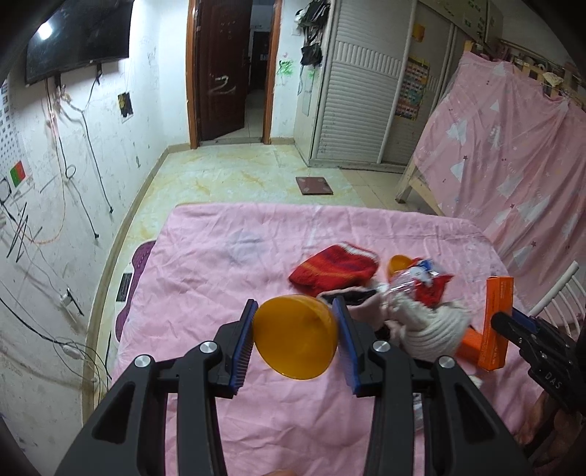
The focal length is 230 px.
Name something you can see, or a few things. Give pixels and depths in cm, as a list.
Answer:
- pink-sheeted bed [227, 256]: 24.0 cm
- red knitted hat [333, 268]: 21.7 cm
- round yellow-orange plastic cup [295, 337]: 9.3 cm

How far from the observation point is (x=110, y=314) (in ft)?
2.726

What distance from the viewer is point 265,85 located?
72.41 inches

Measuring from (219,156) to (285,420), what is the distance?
7.535 ft

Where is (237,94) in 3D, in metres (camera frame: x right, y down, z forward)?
(-0.693, -1.894, 2.209)

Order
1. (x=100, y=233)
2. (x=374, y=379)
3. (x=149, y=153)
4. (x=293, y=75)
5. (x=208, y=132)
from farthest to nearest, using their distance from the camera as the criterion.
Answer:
1. (x=208, y=132)
2. (x=293, y=75)
3. (x=149, y=153)
4. (x=100, y=233)
5. (x=374, y=379)

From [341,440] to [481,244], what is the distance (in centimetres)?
40.8

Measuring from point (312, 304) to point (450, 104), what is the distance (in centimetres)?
182.7

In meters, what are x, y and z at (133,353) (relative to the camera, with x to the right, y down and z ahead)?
(-0.146, 0.095, 0.150)

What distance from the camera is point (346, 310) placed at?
0.101m

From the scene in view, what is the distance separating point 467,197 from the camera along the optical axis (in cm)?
110.7

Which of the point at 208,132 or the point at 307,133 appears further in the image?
the point at 208,132

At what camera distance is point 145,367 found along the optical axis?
2.33 inches

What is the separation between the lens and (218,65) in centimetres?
171.0

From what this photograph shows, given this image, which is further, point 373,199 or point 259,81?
point 259,81

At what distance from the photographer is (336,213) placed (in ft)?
1.008

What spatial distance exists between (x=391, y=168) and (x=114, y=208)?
2527 mm

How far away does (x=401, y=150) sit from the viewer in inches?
81.42
